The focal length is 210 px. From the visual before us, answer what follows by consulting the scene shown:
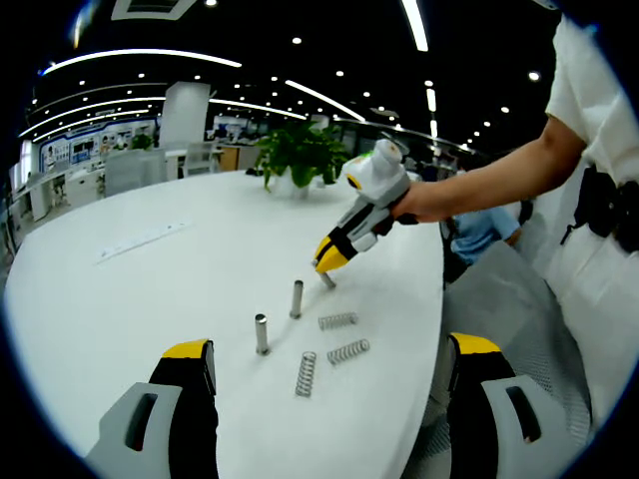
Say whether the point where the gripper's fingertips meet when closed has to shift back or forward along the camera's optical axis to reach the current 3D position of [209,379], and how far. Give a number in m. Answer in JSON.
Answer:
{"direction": "back", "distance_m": 0.050}

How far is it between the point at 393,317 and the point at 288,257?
0.23m

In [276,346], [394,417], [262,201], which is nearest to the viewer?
[394,417]

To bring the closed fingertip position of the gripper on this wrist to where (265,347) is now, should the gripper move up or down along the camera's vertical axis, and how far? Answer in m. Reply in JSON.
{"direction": "down", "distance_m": 0.059}

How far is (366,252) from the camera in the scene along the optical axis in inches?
19.46

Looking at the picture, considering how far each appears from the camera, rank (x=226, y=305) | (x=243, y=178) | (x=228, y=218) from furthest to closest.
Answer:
(x=243, y=178)
(x=228, y=218)
(x=226, y=305)

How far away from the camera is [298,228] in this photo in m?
0.56

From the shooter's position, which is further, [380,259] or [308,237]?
[308,237]

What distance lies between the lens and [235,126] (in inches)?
204.09

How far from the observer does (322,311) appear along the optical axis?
30.0cm

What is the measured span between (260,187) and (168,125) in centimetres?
516.1

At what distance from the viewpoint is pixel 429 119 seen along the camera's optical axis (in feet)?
15.68

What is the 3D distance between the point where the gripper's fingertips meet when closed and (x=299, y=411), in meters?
0.12

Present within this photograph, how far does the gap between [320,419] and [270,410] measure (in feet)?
0.17

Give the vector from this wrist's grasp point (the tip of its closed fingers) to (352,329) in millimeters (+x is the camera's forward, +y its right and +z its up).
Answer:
(160, 32, -62)

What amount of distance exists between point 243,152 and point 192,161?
180.6 cm

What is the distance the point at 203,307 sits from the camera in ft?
0.83

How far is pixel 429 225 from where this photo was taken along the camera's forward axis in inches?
32.52

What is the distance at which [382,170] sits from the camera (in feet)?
0.82

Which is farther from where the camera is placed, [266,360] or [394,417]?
[266,360]

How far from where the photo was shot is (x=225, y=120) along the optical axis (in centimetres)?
492.9

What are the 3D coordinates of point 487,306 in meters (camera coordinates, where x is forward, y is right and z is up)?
(0.259, 0.260, -0.103)

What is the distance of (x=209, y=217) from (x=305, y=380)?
50.4 cm

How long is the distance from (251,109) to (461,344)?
6896 millimetres

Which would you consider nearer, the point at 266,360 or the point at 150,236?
the point at 266,360

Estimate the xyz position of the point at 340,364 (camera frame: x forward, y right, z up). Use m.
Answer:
(0.222, 0.016, -0.144)

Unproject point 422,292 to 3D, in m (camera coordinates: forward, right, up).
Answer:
(0.379, 0.188, -0.098)
